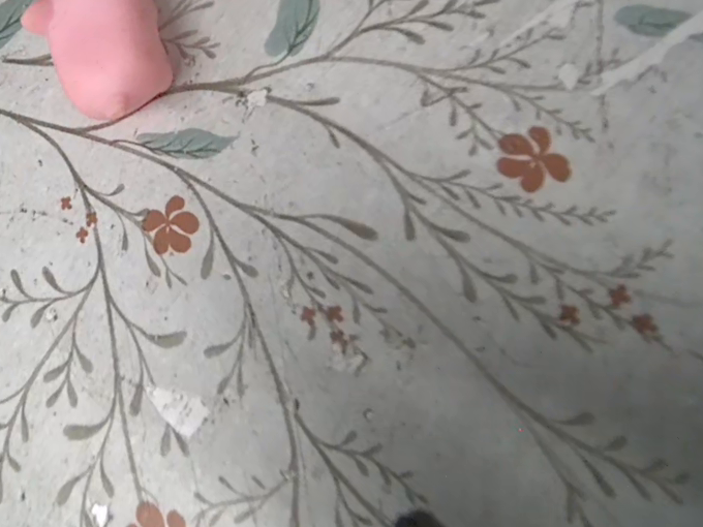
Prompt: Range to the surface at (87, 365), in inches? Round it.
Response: roughly 7 in

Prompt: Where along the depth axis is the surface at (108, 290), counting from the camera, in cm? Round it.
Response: roughly 18 cm

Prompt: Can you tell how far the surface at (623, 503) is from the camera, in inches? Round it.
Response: roughly 6 in

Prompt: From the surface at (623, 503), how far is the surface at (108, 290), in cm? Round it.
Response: roughly 12 cm

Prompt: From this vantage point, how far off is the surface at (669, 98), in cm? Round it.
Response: roughly 17 cm

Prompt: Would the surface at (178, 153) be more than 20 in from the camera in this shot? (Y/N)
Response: N

